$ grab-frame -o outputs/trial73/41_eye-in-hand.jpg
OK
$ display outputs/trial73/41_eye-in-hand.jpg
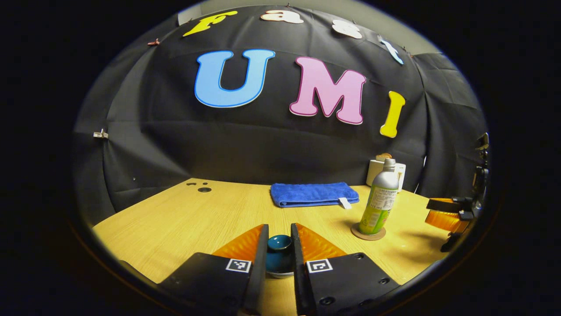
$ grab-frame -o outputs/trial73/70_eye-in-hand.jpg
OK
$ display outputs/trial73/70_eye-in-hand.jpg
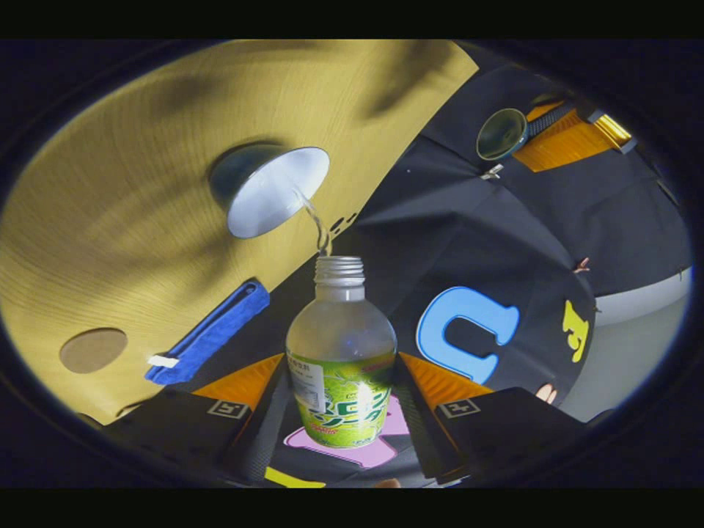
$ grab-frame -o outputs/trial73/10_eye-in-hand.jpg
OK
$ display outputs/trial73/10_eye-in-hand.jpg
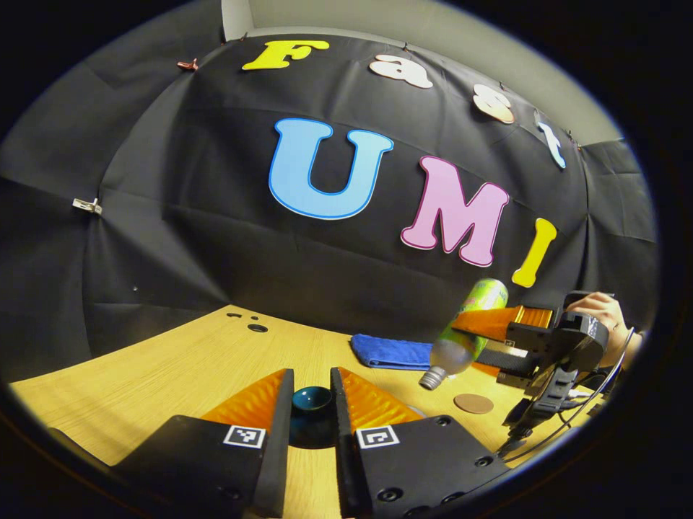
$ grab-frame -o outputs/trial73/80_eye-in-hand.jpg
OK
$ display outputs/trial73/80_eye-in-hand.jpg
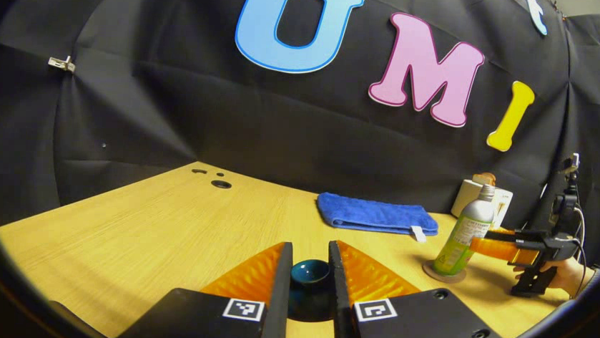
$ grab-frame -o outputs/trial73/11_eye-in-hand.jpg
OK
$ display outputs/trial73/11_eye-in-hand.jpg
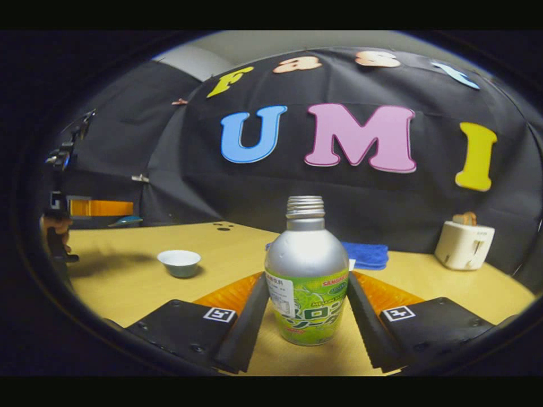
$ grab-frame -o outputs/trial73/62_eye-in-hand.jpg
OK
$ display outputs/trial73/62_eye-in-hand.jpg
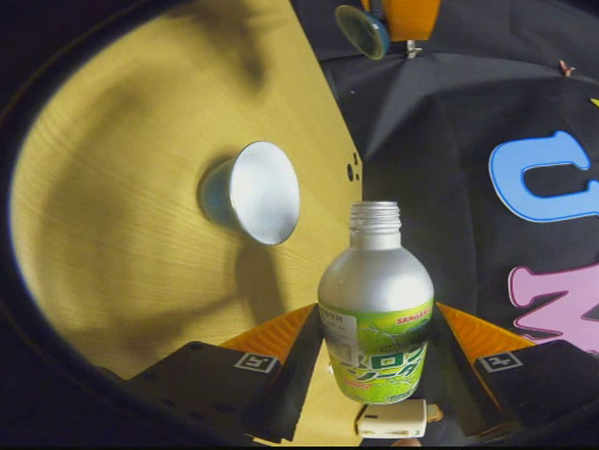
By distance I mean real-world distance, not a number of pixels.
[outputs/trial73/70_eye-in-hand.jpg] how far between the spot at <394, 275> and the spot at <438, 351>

Approx. 10.7 inches

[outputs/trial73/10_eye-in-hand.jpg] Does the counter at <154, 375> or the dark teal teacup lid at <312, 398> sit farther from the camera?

The counter

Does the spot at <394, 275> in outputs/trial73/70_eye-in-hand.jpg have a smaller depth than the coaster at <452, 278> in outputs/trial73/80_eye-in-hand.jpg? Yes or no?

No

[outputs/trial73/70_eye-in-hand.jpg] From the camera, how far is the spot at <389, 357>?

Approx. 4.5 inches

